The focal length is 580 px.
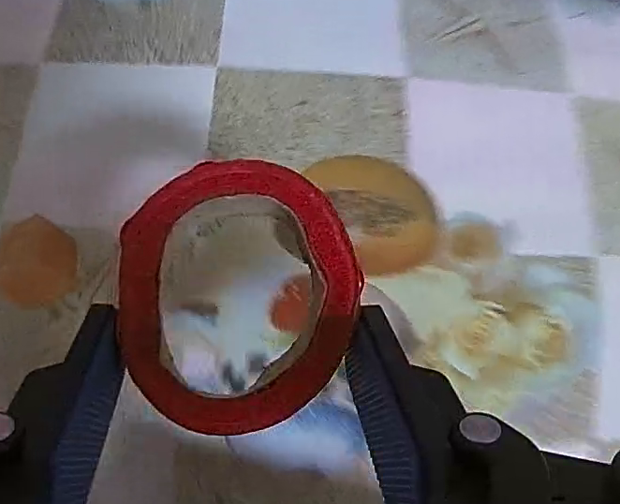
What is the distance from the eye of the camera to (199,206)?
11.9 cm

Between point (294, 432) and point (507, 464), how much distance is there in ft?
0.31

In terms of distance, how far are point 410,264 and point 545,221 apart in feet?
0.17

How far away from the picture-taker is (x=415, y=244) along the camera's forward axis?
179 mm

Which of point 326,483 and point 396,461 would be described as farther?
point 326,483

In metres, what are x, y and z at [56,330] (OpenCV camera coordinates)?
(-0.077, 0.026, 0.165)

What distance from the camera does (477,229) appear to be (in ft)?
0.59

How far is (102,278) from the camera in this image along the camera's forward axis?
0.17m

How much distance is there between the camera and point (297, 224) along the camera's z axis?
12.2 centimetres

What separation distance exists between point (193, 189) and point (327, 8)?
116mm

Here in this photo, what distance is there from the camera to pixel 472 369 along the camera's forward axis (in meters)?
0.17

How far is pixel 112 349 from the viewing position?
110 mm

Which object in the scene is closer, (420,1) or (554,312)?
(554,312)

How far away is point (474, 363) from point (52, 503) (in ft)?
0.43

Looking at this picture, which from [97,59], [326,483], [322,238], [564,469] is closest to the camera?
[564,469]

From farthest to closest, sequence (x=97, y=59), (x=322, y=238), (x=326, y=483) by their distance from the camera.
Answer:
1. (x=97, y=59)
2. (x=326, y=483)
3. (x=322, y=238)

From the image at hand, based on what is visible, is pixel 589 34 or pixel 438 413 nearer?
pixel 438 413

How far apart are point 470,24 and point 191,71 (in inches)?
4.20

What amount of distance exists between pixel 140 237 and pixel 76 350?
28 millimetres

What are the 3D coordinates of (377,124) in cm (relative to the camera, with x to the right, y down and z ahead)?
(2.3, -4.2, 18.8)

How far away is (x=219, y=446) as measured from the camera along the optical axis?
0.16m

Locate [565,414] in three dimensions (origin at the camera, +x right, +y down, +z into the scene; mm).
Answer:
(82, 54, 168)

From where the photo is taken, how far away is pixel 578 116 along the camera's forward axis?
194 mm
